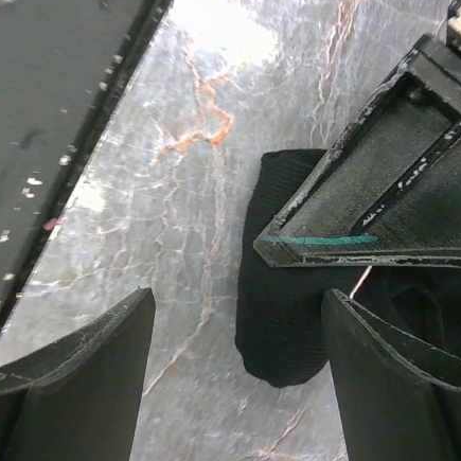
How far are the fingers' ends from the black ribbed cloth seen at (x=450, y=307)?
about 10.4 cm
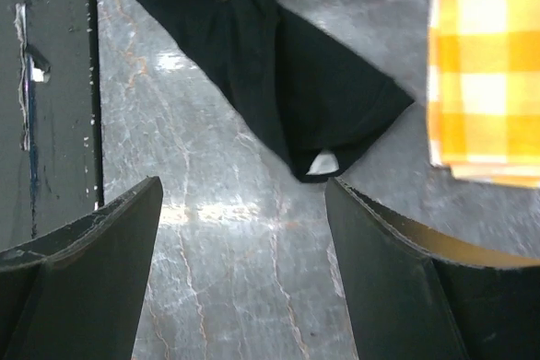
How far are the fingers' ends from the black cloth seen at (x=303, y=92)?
about 11.7 cm
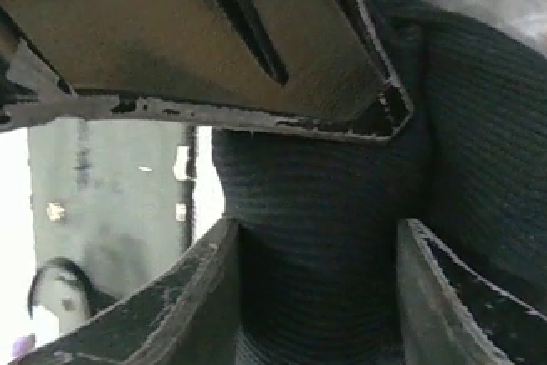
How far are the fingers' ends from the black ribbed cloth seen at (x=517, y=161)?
about 4.7 cm
